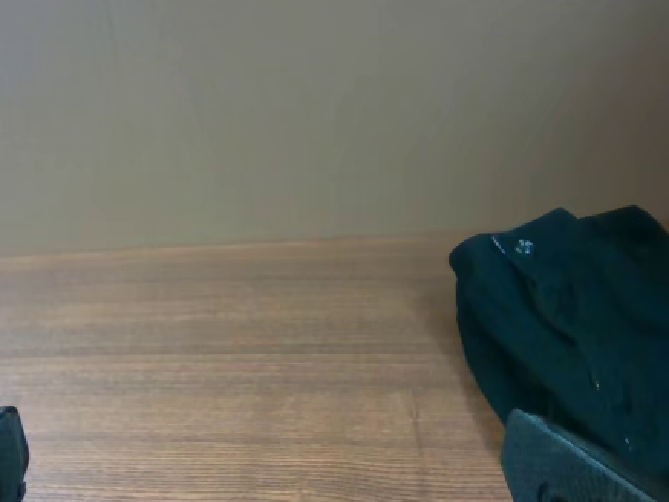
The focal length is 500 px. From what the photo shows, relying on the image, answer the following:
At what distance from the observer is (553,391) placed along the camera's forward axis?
325mm

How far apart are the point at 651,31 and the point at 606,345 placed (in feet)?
1.221

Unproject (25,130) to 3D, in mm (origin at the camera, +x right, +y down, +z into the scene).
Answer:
(-370, -144, 552)

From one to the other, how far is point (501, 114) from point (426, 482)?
1.366 feet

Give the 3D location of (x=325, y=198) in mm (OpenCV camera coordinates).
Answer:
(-13, -65, 612)

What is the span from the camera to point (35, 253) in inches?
24.73

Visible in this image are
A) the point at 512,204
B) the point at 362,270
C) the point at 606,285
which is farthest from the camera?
the point at 512,204

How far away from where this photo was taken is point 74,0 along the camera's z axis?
489 mm

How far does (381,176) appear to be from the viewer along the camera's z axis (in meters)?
0.603

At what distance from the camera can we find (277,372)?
0.402m

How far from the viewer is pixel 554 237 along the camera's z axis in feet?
1.378

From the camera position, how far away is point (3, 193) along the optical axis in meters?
0.587

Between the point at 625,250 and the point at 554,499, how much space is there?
0.382 metres

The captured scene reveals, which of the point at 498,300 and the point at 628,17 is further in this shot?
the point at 628,17

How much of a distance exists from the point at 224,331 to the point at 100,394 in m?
0.121

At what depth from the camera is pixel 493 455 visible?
1.074 feet

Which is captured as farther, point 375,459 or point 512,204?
point 512,204

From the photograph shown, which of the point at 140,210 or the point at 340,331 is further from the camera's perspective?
the point at 140,210

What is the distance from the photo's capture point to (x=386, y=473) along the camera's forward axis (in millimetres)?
314

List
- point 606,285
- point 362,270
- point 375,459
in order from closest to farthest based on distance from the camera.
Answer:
point 375,459
point 606,285
point 362,270

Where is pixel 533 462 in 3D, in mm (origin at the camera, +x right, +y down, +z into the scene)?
(34, 37, 90)

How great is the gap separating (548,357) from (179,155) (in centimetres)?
44.0

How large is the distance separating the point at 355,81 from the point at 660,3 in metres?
0.302
